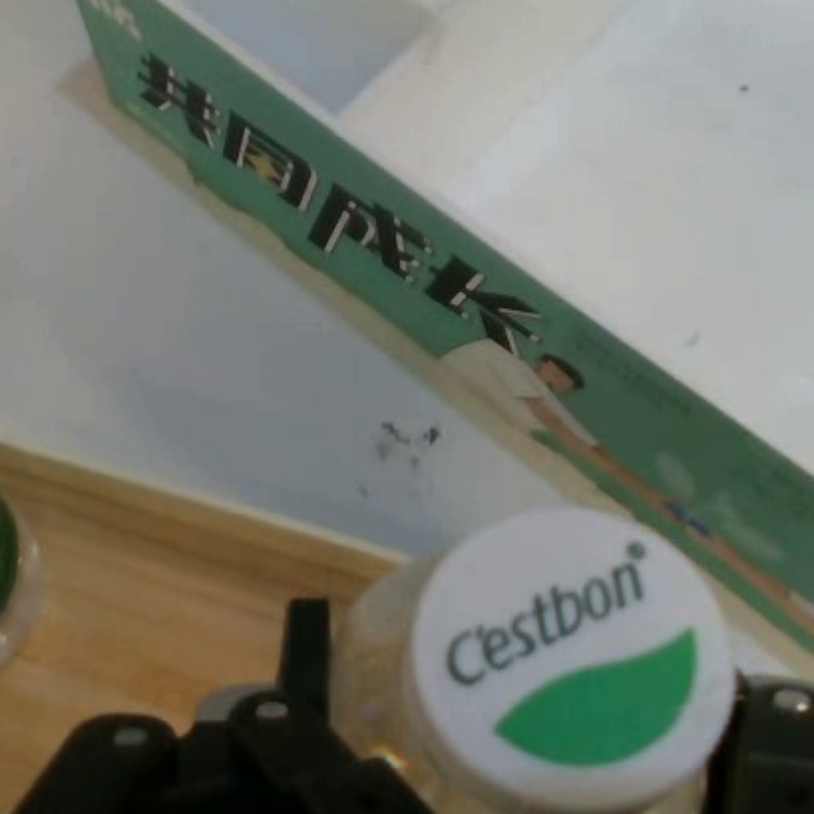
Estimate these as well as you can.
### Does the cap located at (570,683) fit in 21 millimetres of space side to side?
no

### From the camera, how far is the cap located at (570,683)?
13.3 centimetres

